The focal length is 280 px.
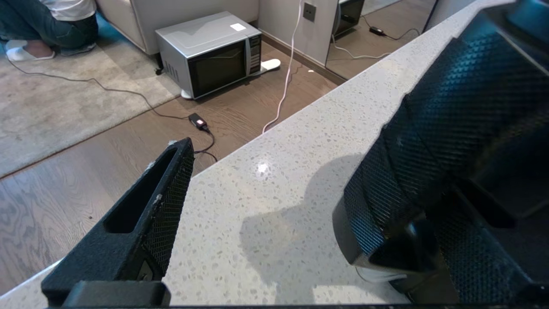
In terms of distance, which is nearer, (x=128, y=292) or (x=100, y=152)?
(x=128, y=292)

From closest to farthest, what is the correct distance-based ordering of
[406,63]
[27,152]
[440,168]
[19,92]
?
[440,168], [406,63], [27,152], [19,92]

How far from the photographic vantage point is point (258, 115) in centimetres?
139.6

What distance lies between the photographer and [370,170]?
10.9 cm

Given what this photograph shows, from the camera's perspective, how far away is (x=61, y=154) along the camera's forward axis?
1.179 meters

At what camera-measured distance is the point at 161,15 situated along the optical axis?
1.345 meters

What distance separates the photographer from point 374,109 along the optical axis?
12.65 inches

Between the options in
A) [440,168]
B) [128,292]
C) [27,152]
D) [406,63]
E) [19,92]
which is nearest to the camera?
[128,292]

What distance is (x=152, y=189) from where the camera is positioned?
97 millimetres

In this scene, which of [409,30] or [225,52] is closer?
[225,52]

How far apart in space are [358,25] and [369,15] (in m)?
0.239

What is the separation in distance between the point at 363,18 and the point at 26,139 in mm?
2238

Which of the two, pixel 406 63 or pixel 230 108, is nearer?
pixel 406 63

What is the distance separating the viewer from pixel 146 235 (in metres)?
0.078

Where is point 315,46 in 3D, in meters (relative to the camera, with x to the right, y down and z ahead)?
(0.228, -0.633, 1.567)

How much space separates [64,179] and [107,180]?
17.0 cm

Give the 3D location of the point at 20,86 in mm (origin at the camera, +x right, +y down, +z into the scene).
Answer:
(-1316, -369, 1413)

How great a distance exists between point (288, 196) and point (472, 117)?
0.576ft

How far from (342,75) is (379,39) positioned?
58.0 centimetres

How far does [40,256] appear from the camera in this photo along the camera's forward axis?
3.043 ft

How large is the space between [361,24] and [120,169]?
188.0 centimetres

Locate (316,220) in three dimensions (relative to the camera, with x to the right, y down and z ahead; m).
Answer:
(0.034, 0.050, 0.223)

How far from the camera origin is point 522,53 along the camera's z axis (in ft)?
0.200
